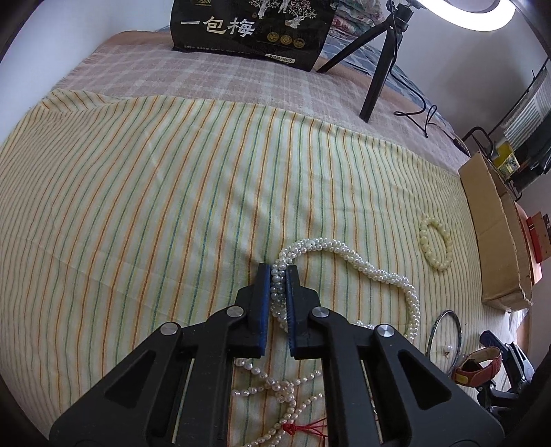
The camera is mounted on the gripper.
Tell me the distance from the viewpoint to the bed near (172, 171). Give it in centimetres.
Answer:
12.7 cm
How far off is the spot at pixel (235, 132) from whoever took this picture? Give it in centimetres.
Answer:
15.9 cm
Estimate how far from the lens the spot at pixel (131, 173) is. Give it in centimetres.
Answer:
11.7 cm
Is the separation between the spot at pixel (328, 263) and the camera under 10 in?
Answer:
Yep
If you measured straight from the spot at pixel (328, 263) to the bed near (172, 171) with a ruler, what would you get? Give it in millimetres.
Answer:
118 mm
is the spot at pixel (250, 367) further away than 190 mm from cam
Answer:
Nope
